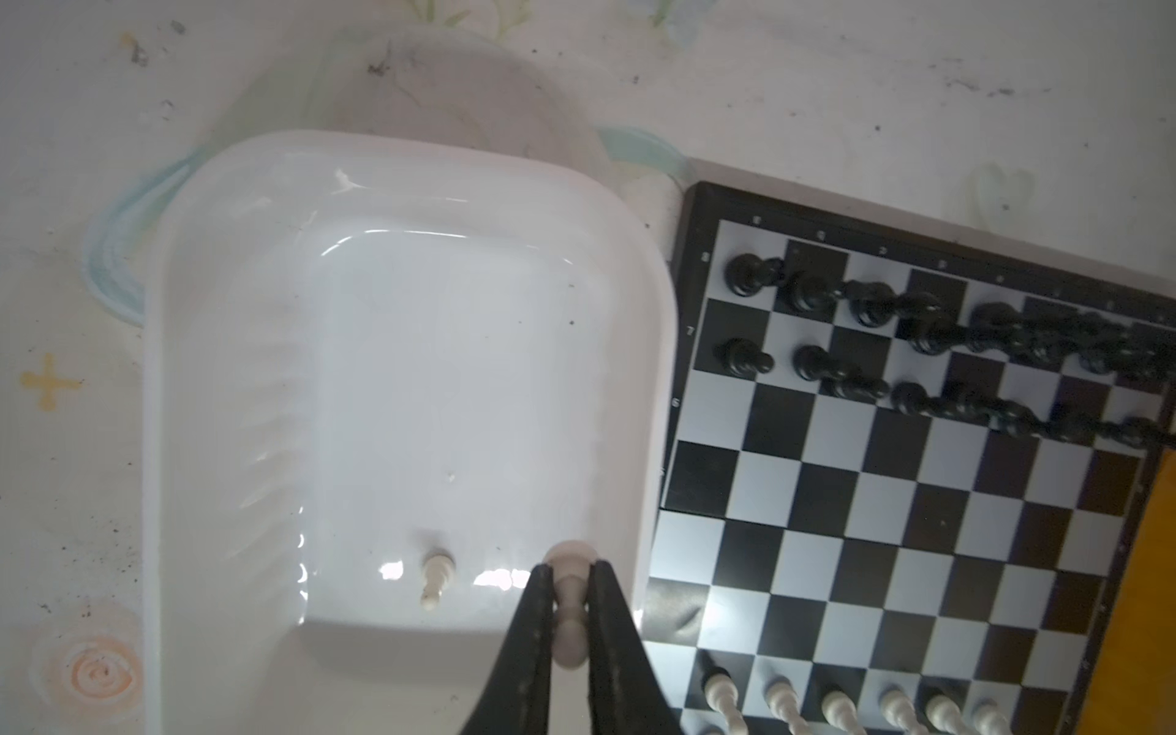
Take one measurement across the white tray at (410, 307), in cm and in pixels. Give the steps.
True span ≈ 16.3 cm
Opposite edges: (144, 432), (663, 436)
Span in pixels = √((663 − 144)² + (436 − 432)²) = 519 px
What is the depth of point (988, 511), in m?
0.21
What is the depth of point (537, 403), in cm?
20.1
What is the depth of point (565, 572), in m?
0.09
